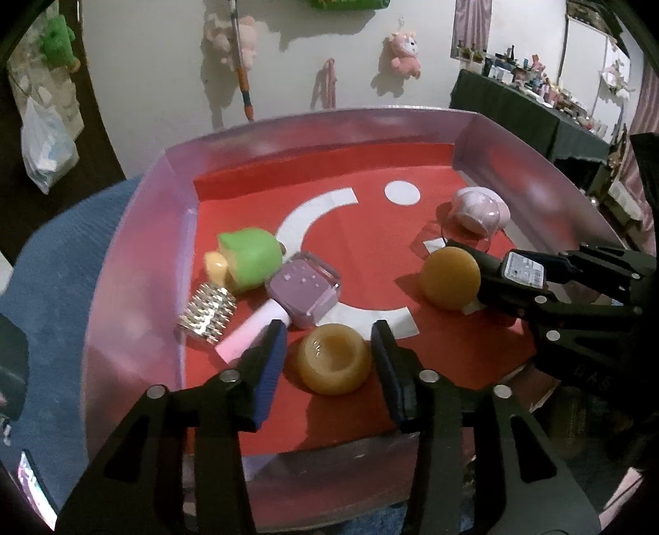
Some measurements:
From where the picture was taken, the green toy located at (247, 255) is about 0.133 metres away.
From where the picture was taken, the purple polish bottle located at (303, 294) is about 0.133 metres away.
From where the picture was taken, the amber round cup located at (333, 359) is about 0.112 metres away.
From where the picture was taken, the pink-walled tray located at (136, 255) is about 0.110 metres away.
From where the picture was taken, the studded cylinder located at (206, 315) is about 0.120 metres away.
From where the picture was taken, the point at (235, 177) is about 0.197 metres away.
